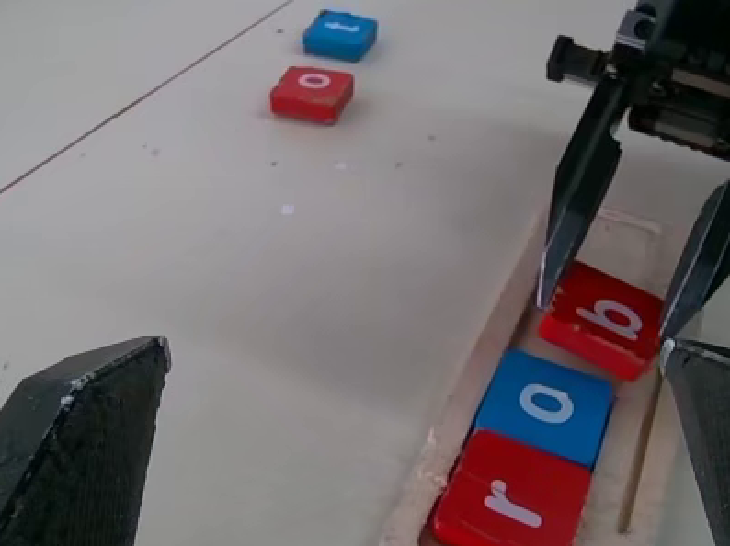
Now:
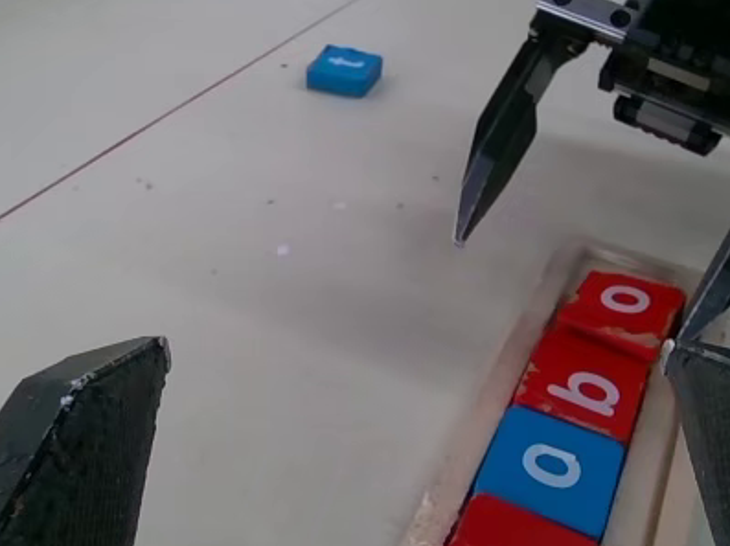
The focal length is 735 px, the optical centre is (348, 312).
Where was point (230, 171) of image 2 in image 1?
[233, 135]
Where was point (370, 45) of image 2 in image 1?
[365, 8]
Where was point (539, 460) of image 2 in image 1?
[535, 399]
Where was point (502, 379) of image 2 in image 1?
[499, 326]
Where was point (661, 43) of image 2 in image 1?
moved
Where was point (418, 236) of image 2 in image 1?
[416, 194]
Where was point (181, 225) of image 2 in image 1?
[188, 187]
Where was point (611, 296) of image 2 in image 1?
moved
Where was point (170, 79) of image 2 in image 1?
[169, 46]
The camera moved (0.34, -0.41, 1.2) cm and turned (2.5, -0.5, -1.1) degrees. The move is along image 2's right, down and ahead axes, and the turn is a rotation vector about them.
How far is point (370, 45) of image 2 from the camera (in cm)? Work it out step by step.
In image 1: (365, 8)
Lens distortion: small
Without the rotation = (365, 8) rotated by (-2.5, 0.5, 1.1) degrees = (377, 45)
Parallax in x = 377 - 370 = 7 px, too small to triangulate
Depth ≈ 38.5 cm
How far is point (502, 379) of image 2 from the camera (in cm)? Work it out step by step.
In image 1: (499, 326)
Lens distortion: small
Without the rotation = (499, 326) rotated by (-2.5, 0.5, 1.1) degrees = (505, 361)
Parallax in y = 361 - 379 = -18 px
Pixels from centre = 361 - 312 = 49 px
Depth = (focal length * move down - pixels from centre * move ahead) / parallax = (735 * (-0.41) - 49 * 1.2) / (-18) = (-301.35 - 58.8) / (-18) = -360.15 / (-18) = 20.0 cm
